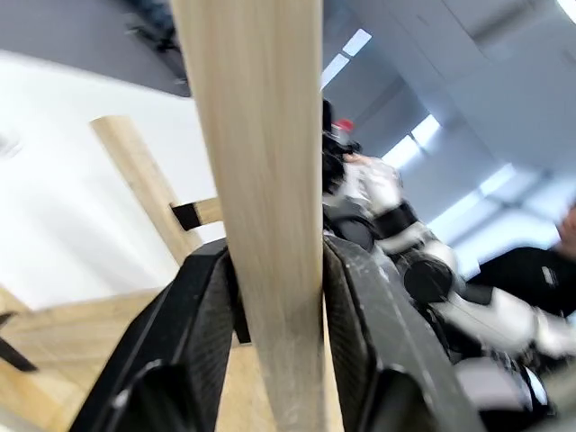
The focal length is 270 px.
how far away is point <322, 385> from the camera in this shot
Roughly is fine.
10 cm
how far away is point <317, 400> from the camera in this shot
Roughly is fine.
10 cm
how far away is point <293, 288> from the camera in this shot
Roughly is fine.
8 cm
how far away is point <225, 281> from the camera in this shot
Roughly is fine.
7 cm
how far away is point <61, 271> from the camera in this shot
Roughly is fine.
23 cm
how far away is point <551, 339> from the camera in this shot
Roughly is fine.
34 cm
